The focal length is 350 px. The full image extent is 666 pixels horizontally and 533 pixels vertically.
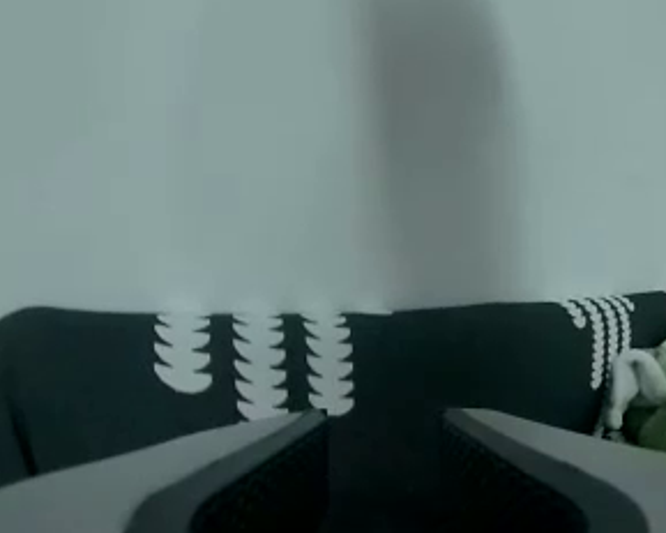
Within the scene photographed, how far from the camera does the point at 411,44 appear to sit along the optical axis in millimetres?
335

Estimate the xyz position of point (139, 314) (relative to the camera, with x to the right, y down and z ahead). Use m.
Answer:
(-0.167, 0.042, 0.287)

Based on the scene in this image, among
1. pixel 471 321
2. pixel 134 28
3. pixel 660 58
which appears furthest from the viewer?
pixel 660 58

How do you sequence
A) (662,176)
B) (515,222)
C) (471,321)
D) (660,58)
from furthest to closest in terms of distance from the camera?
(662,176), (660,58), (515,222), (471,321)

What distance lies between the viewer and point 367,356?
333 millimetres

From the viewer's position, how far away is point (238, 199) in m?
0.314

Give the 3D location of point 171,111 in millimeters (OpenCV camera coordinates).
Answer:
(-139, -128, 273)

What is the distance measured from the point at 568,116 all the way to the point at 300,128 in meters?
0.445

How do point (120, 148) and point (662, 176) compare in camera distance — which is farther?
point (662, 176)

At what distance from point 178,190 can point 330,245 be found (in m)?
0.155

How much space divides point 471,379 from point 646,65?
32.14 inches

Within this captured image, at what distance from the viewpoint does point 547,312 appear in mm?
479

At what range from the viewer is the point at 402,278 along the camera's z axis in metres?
0.404

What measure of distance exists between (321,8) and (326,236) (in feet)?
0.750

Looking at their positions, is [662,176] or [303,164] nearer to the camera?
[303,164]

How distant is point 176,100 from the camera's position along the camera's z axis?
271 millimetres

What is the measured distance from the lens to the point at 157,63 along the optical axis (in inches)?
10.10

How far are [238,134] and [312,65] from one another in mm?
97

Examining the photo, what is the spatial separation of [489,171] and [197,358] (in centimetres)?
40.0

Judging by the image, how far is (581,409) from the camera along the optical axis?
1.609 feet

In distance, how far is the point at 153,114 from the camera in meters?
0.267

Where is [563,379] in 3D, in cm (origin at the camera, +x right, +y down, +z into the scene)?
(35.5, 18.4, 46.3)

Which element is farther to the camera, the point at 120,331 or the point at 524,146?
the point at 524,146
